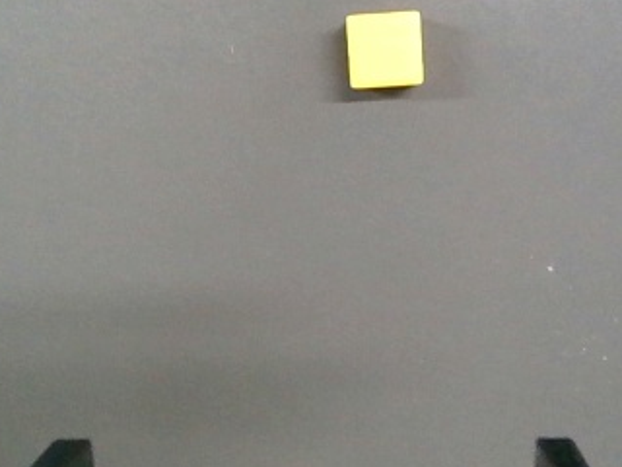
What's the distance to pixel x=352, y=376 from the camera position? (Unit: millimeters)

It's 609mm away.

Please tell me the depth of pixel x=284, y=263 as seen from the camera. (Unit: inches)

I'd say 23.4in.

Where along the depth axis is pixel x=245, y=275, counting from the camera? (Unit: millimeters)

The camera is 599mm from pixel x=245, y=275.

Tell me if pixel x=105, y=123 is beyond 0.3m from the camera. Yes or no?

yes

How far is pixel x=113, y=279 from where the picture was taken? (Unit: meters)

Roughly 0.609m.

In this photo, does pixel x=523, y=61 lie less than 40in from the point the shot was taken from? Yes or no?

yes

